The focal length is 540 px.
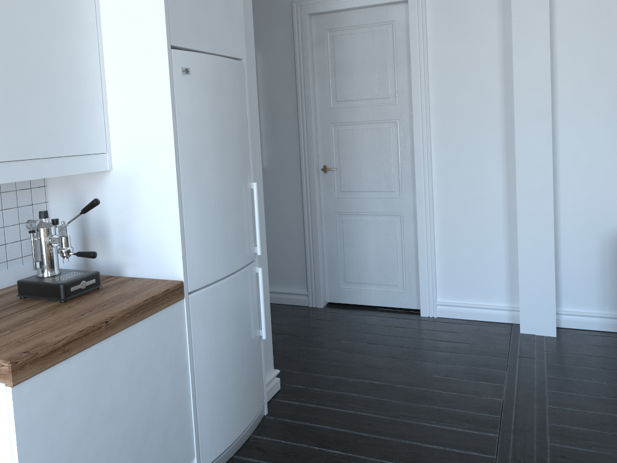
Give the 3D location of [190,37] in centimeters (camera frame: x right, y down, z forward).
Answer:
(-49, -80, 218)

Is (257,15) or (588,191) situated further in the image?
(257,15)

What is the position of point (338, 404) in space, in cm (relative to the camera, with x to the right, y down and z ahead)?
(16, 90, 299)

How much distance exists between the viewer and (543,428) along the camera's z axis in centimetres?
267

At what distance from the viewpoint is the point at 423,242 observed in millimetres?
4082

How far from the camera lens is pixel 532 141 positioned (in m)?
3.49

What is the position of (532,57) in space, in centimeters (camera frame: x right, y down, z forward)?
(144, -112, 339)

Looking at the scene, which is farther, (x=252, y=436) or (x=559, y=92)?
(x=559, y=92)

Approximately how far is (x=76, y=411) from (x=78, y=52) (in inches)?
50.8

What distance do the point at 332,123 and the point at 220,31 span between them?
1.97 meters

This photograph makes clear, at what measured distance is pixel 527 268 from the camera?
12.0ft

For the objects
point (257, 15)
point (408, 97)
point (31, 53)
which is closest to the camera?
point (31, 53)

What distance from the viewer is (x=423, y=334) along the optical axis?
3865mm

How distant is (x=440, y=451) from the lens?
8.35 ft

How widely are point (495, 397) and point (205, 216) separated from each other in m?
1.82

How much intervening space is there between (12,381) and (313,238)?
304 cm

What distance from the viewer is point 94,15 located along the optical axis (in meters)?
2.11

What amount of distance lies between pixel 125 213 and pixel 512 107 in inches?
106

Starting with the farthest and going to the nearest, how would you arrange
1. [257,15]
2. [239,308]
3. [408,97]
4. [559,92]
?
[257,15] > [408,97] > [559,92] > [239,308]

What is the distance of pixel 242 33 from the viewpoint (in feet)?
8.41

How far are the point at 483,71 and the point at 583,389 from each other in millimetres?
2081

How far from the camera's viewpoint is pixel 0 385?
1.54m

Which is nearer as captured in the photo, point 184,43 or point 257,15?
point 184,43
